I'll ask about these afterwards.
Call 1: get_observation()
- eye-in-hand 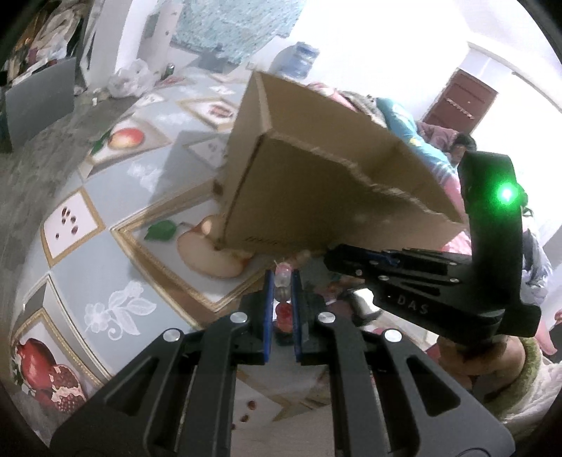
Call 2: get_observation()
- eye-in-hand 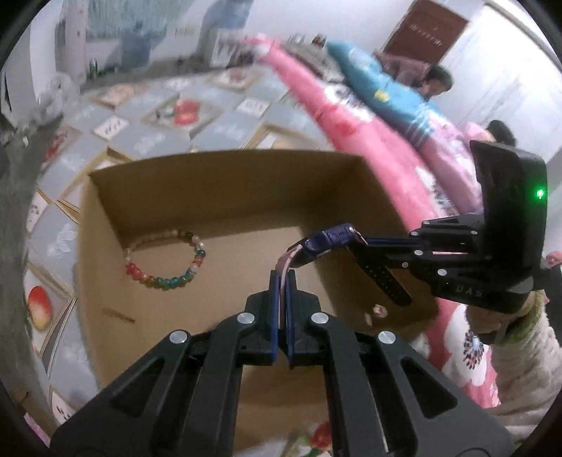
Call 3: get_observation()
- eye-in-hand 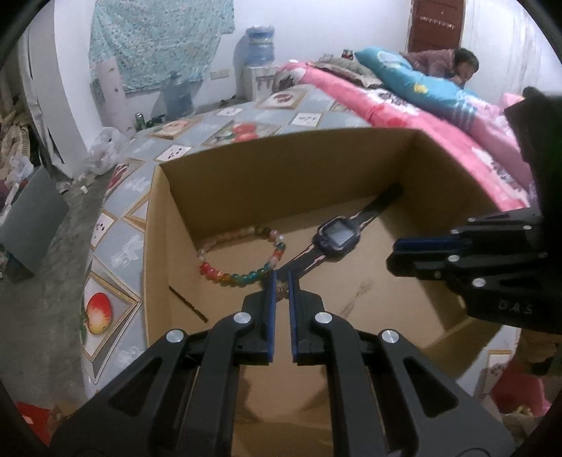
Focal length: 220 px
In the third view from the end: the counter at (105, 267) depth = 12.4 cm
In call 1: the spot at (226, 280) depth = 17.0 cm
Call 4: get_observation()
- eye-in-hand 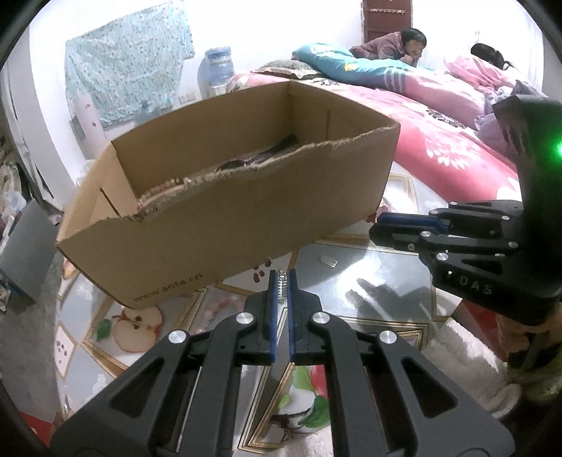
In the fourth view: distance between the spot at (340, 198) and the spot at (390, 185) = 12.9 cm
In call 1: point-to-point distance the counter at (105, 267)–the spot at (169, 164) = 14.3 cm
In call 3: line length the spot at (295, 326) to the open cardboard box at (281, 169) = 16.5 cm
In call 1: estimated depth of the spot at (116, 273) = 12.7 cm
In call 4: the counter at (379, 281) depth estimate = 18.2 cm
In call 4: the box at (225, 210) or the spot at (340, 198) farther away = the spot at (340, 198)
